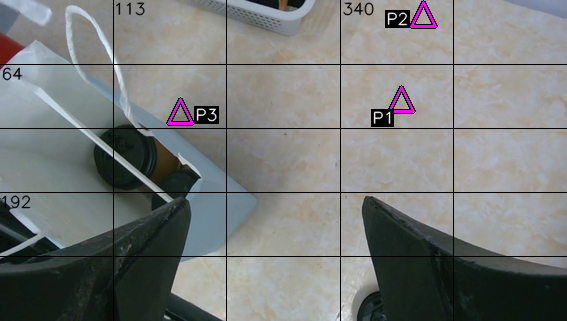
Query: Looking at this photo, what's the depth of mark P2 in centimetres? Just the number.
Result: 52.9
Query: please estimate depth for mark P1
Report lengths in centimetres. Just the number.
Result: 50.0
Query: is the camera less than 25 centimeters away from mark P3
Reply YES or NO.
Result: NO
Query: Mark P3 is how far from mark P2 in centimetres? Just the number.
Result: 48.2
